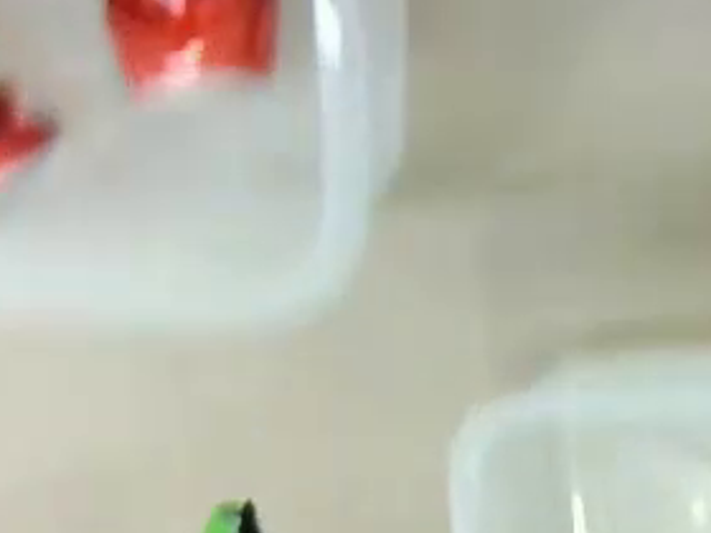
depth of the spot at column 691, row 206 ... 38.6 cm
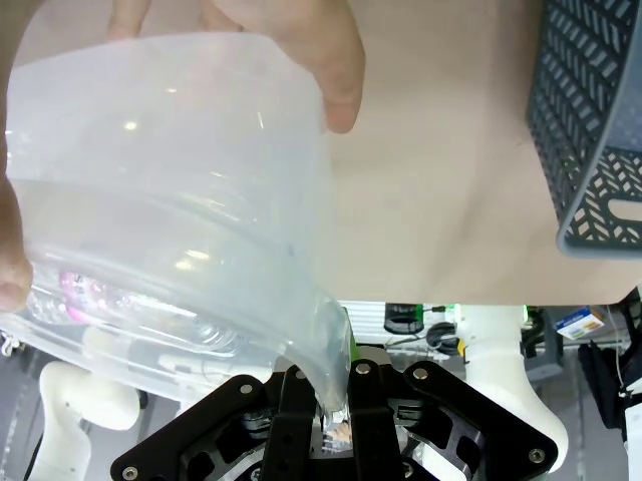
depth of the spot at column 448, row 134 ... 28.9 cm
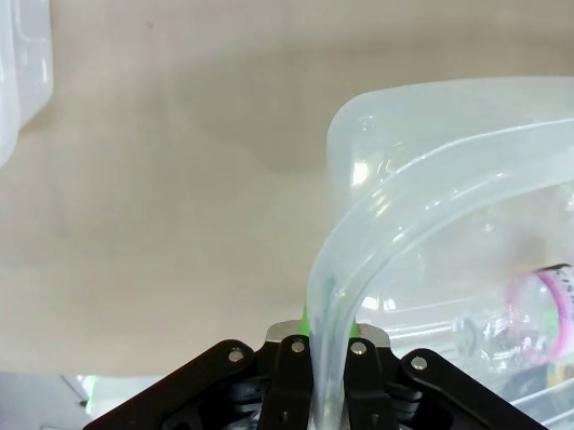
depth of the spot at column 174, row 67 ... 25.6 cm
